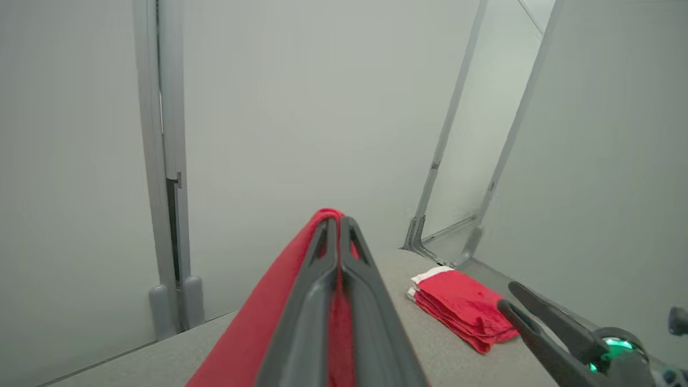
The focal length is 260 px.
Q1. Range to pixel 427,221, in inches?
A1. Approx. 50.4 inches.

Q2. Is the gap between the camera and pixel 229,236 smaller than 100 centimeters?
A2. Yes.

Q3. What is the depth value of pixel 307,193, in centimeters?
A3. Approx. 75.9 centimeters.

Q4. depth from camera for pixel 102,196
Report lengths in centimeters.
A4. Approx. 45.1 centimeters.

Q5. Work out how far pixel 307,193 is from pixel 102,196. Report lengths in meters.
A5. Approx. 0.445 meters.

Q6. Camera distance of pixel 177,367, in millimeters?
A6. Approx. 306 millimeters.

